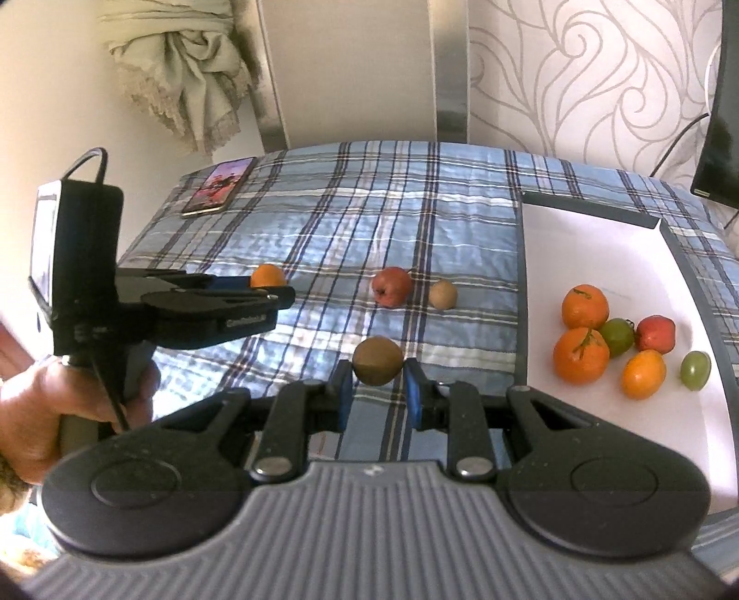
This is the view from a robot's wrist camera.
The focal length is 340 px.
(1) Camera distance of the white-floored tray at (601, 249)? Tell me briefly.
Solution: I'd estimate 29.2 cm.
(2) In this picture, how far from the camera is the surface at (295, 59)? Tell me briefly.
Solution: The camera is 48.8 cm from the surface at (295, 59).
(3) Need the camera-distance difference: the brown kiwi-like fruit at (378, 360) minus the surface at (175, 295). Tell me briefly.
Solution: Looks like -3.6 cm.
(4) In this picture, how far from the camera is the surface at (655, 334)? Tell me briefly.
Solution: That's 18.4 cm.
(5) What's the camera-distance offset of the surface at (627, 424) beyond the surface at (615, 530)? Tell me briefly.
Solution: Something like 13.5 cm.
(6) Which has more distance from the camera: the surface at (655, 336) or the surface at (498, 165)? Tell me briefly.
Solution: That's the surface at (498, 165).
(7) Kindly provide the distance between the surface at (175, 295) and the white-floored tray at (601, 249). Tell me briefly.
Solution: Close to 36.2 cm.
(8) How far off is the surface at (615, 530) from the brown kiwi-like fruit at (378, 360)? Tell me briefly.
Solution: About 10.1 cm apart.
